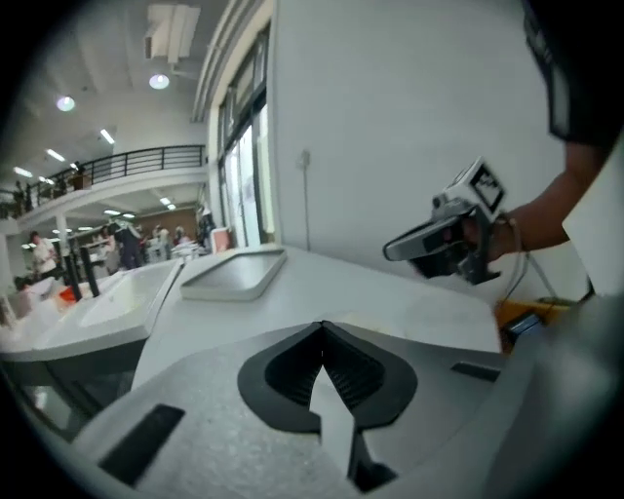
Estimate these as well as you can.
the point at 217,210 vs the tray at 233,273 farther - the point at 217,210
the point at 286,211 depth value - 101.6 centimetres
the point at 289,260 or the point at 280,149 farther away - the point at 280,149
estimated depth of the point at 294,239 - 100.3 centimetres
